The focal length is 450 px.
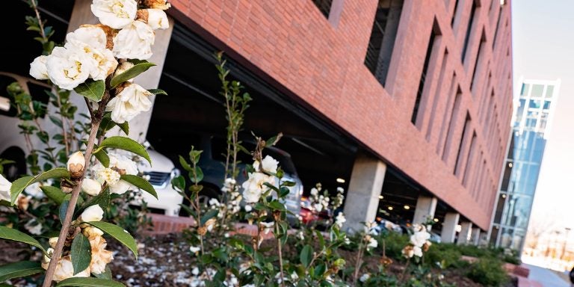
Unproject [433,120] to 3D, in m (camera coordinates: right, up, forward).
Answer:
(5.02, 0.78, 15.52)

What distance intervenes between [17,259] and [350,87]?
6610 mm

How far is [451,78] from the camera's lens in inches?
658

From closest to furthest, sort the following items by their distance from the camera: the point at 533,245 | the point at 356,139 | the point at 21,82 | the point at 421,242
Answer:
the point at 421,242 → the point at 21,82 → the point at 356,139 → the point at 533,245

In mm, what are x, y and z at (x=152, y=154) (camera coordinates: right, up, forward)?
(-2091, -169, 7043)

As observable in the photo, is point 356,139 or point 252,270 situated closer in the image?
point 252,270

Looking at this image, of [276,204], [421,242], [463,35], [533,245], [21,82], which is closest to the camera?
[276,204]

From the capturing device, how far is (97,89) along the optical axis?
2.96 ft

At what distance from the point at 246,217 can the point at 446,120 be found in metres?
16.4

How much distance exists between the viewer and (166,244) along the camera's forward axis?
5312 millimetres

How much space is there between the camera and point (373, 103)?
10.1 metres

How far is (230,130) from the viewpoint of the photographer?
4.06m

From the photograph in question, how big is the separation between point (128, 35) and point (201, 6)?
4.21 m

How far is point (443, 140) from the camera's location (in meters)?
17.9

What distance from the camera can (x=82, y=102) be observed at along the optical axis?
446cm

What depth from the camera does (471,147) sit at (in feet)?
82.9

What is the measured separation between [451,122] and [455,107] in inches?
28.6

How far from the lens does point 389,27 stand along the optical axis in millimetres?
11805

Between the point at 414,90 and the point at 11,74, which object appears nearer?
the point at 11,74

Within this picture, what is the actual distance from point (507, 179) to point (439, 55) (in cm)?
4328

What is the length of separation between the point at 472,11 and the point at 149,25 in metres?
20.8

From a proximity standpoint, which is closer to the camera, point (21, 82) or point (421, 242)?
point (421, 242)

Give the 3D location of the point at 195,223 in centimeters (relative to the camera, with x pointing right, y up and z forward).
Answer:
(-76, -67, 377)
